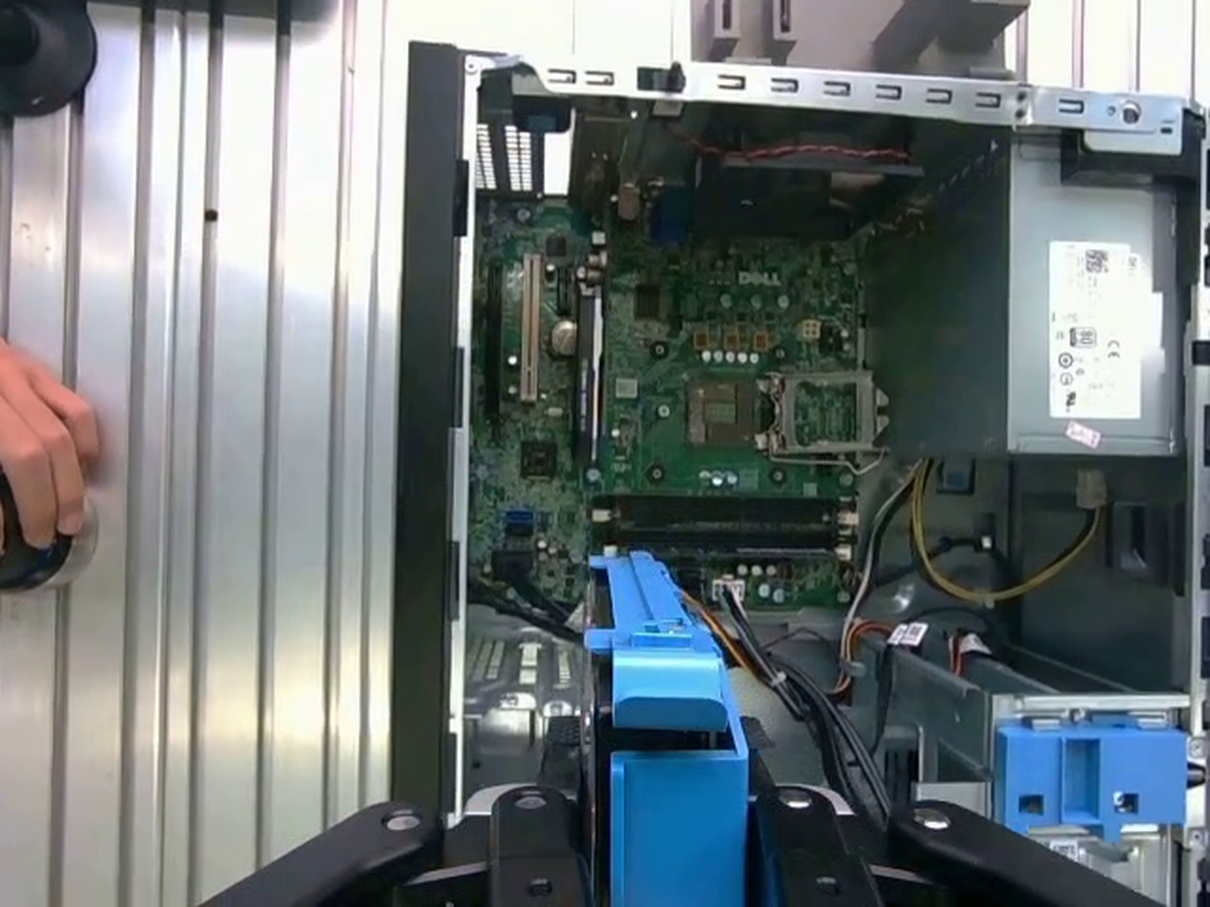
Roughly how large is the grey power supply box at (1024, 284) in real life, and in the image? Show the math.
True size ≈ 13.8 cm
Endpoints: (1024, 140), (1024, 452)
Apparent size = 452 − 140 = 312 px
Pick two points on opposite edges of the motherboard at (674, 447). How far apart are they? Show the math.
True size ≈ 19.8 cm
Endpoints: (672, 567), (678, 243)
Apparent size = √((678 − 672)² + (567 − 243)²) = 324 px
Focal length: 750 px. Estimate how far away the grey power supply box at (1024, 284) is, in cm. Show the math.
Distance from the camera = focal length × true size / apparent size = 750 × 13.8 / 312 = 33.2 cm
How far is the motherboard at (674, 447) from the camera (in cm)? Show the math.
Distance from the camera = focal length × true size / apparent size = 750 × 19.8 / 324 = 45.8 cm
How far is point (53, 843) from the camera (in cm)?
43.8
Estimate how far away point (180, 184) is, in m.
0.46
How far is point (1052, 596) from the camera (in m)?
0.43
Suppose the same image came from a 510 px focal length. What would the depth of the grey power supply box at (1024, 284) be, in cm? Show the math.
Distance from the camera = focal length × true size / apparent size = 510 × 13.8 / 312 = 22.6 cm
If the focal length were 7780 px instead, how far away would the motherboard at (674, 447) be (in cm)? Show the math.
Distance from the camera = focal length × true size / apparent size = 7780 × 19.8 / 324 = 475.4 cm
